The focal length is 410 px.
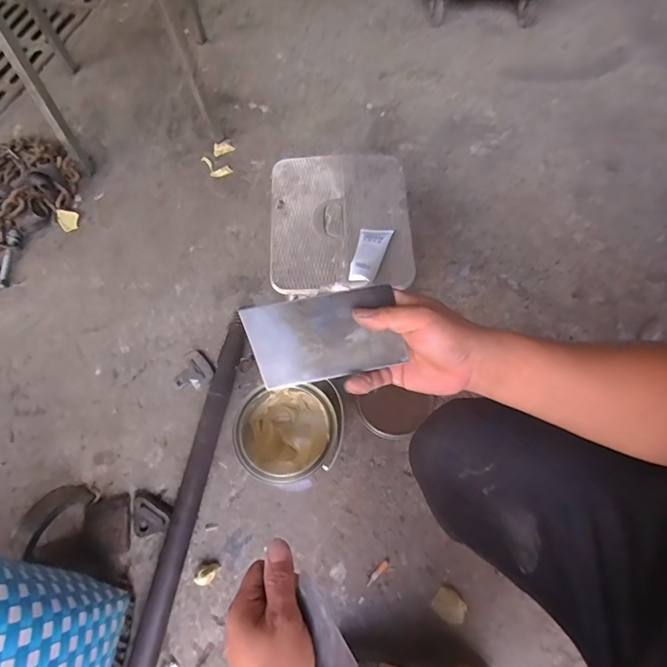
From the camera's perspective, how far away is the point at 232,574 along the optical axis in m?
0.691

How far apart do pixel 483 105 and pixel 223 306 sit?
866 mm

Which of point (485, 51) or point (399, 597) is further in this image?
point (485, 51)

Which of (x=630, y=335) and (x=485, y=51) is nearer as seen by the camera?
(x=630, y=335)

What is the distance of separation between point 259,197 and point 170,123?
397mm

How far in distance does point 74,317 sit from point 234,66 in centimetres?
87.4

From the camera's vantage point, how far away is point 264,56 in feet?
4.078

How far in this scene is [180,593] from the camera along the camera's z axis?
67.9 centimetres

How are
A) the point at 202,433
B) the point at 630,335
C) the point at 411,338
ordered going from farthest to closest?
1. the point at 630,335
2. the point at 202,433
3. the point at 411,338

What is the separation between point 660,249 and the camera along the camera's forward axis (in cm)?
97.3

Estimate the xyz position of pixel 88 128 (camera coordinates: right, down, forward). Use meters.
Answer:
(-0.673, -0.562, 1.130)

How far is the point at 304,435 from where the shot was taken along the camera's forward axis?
0.741 m

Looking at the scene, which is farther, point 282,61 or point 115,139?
point 282,61

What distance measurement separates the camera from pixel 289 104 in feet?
3.656

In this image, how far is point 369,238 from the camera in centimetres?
65.3

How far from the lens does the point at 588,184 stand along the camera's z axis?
1026 mm

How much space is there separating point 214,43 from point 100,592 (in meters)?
1.411

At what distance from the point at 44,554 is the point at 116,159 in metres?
0.906

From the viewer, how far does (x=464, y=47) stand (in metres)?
1.301

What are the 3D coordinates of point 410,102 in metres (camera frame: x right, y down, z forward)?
(0.215, -0.650, 1.158)

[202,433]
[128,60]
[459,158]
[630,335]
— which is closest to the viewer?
[202,433]

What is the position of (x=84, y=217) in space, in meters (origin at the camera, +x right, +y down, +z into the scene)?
(-0.592, -0.275, 0.978)

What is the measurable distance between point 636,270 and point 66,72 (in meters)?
1.661
